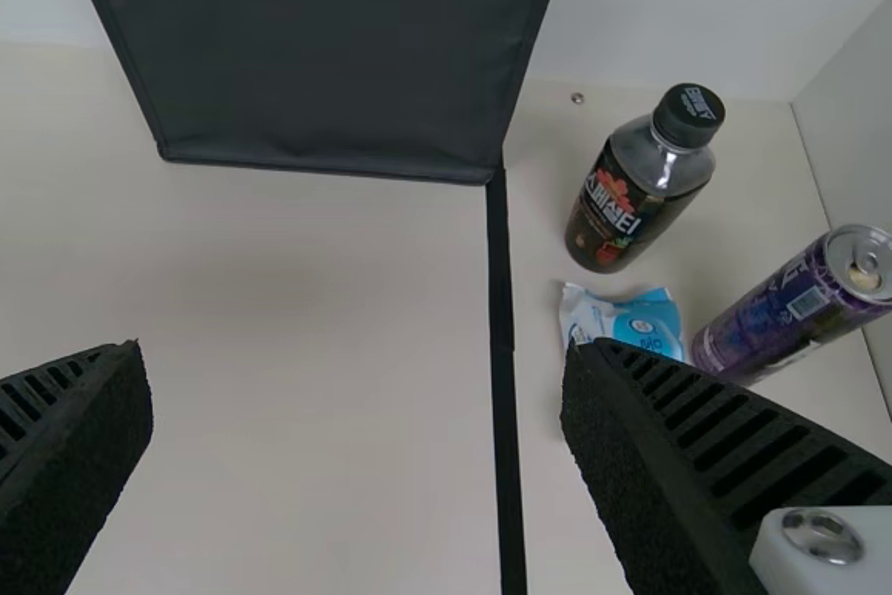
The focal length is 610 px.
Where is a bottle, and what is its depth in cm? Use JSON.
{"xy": [653, 164], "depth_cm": 40.1}
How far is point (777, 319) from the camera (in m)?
0.394
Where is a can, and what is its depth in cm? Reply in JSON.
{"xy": [832, 289], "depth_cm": 35.2}
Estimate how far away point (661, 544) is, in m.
0.075
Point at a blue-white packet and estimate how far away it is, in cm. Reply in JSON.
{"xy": [643, 319], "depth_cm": 43.1}
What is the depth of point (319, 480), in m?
0.419
